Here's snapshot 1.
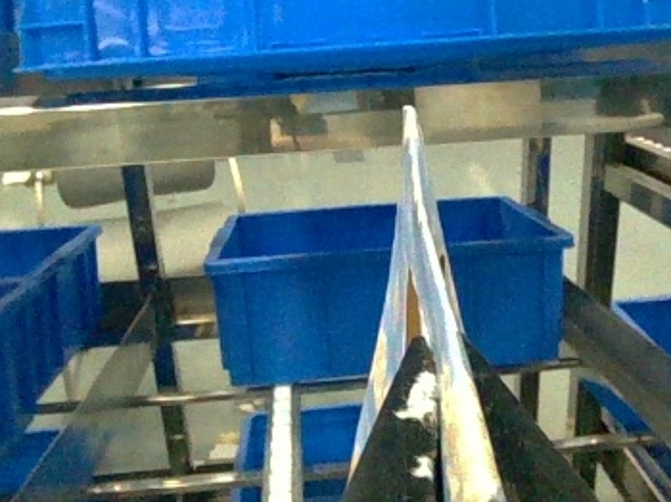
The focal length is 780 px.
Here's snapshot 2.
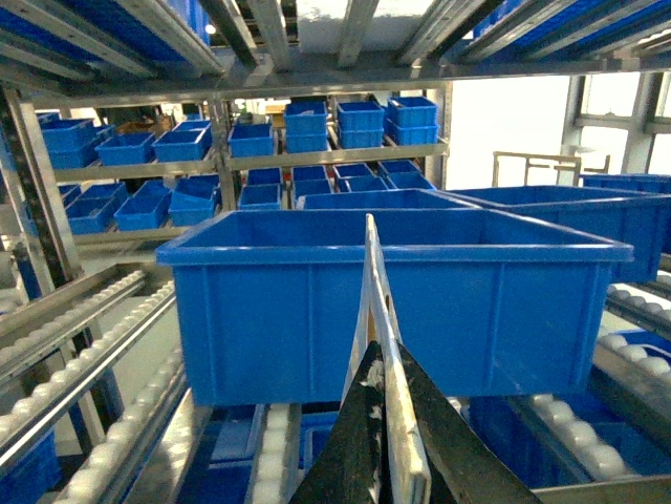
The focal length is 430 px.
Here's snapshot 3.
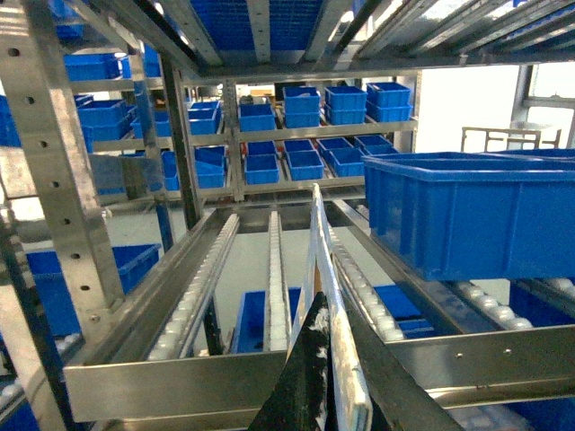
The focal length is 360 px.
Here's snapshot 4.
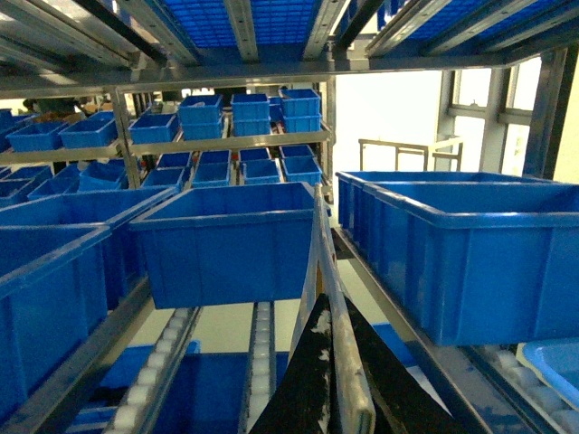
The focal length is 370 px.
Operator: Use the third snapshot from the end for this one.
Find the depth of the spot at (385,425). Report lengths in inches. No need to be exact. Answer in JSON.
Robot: {"result_in": 3}
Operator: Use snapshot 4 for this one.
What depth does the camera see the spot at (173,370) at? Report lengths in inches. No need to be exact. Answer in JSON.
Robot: {"result_in": 21}
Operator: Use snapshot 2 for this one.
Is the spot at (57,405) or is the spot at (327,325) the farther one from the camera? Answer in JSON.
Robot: {"result": "spot at (57,405)"}
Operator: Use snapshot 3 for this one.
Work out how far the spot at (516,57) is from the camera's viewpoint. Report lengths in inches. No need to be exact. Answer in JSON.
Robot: {"result_in": 45}
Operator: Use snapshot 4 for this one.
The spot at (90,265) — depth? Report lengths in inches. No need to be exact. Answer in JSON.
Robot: {"result_in": 21}
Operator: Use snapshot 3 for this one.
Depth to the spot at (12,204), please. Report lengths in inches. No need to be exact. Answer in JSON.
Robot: {"result_in": 19}
